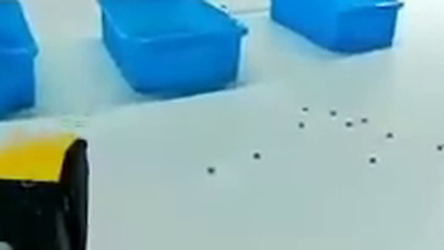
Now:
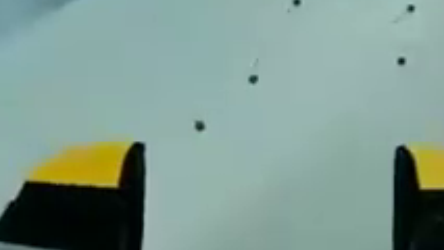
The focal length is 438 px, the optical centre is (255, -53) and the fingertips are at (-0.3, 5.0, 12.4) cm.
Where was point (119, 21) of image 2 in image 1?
[176, 118]
